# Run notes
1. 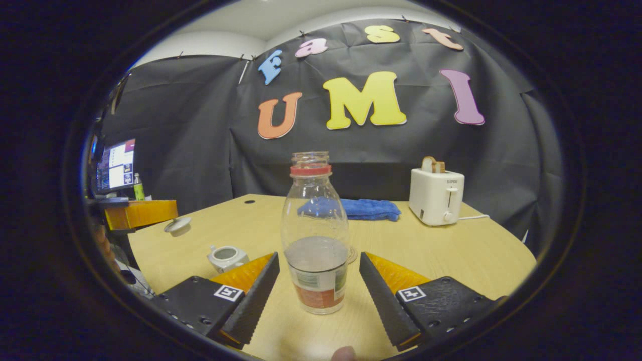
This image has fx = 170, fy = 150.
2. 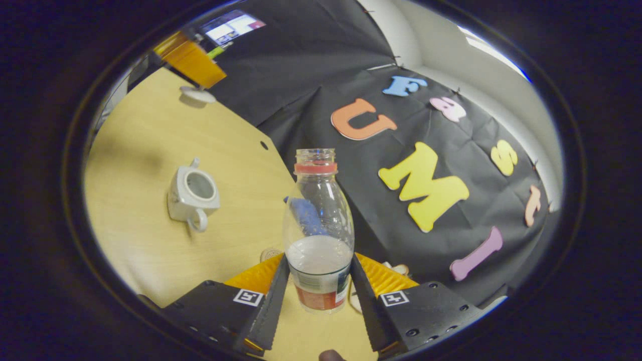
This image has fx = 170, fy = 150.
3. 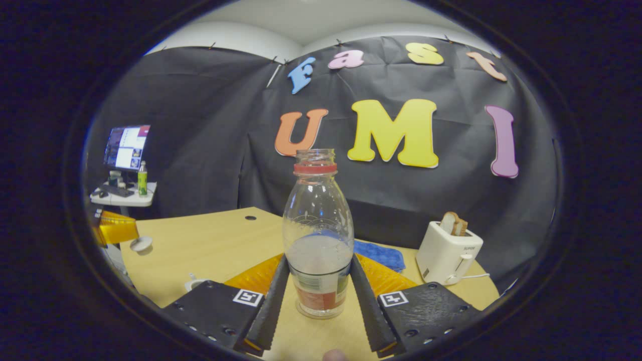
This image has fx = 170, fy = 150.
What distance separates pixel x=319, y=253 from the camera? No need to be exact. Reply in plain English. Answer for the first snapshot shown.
Estimated at 117 millimetres.

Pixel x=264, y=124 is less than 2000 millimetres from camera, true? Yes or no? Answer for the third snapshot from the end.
yes

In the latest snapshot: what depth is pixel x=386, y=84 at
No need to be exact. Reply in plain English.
592 millimetres.

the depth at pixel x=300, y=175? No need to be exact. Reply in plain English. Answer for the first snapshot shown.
Approximately 123 millimetres.

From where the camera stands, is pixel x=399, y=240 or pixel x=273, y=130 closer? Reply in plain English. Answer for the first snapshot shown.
Pixel x=399, y=240, it seems.

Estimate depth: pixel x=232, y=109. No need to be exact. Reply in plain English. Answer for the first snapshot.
It's about 1175 millimetres away.

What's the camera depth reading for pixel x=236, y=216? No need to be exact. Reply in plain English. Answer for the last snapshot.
It's about 693 millimetres away.

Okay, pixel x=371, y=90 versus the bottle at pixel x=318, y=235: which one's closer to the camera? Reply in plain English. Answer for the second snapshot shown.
The bottle at pixel x=318, y=235 is closest.

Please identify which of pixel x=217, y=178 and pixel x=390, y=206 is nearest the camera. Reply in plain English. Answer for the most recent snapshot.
It's pixel x=390, y=206.

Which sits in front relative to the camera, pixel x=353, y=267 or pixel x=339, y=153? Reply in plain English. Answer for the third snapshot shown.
Pixel x=353, y=267.

